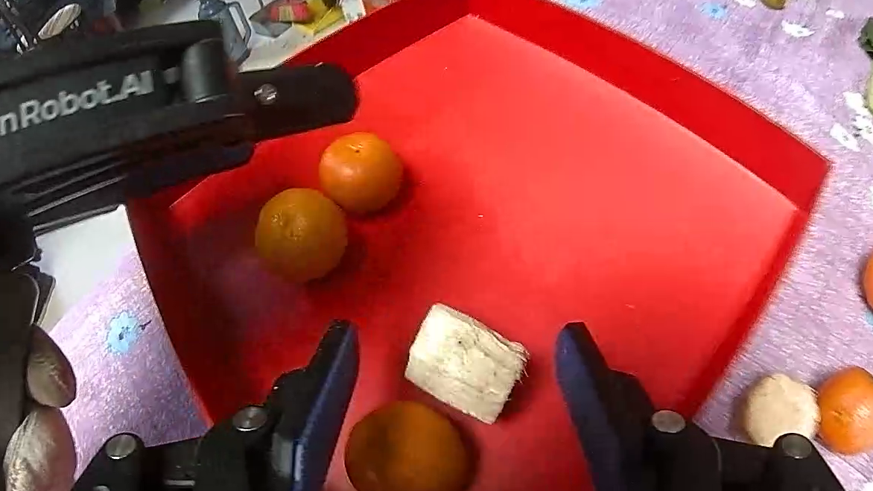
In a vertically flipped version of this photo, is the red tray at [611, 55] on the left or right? right
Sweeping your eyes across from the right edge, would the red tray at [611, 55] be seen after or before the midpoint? before
